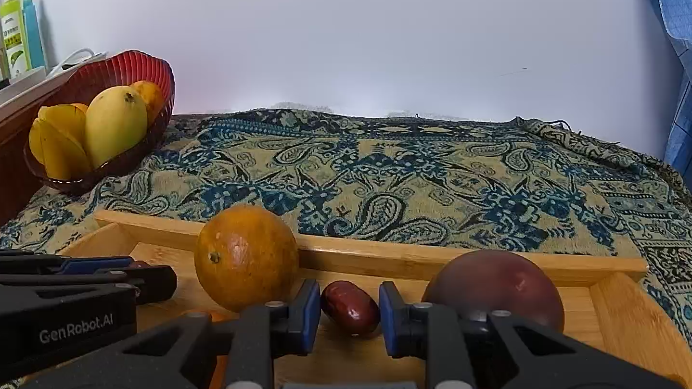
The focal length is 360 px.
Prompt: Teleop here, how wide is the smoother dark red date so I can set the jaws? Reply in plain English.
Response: That'd be about 1.7 centimeters.

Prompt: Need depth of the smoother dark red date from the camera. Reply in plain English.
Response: Somewhere near 13.4 centimeters.

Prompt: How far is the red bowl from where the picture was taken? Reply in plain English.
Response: I'd say 40.9 centimeters.

